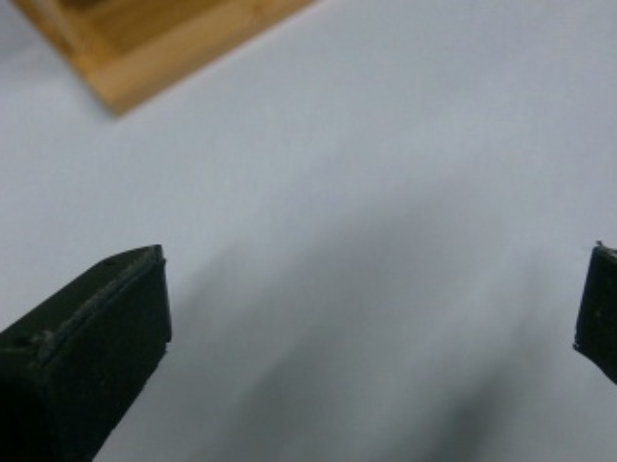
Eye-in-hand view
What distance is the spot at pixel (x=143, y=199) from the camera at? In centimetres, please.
16.5

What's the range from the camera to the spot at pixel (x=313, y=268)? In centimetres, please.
14.5

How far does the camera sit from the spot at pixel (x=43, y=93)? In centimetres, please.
19.7

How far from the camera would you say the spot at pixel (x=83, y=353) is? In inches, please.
2.5

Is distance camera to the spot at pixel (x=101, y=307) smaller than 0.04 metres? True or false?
false

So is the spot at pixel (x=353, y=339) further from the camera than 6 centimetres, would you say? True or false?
true

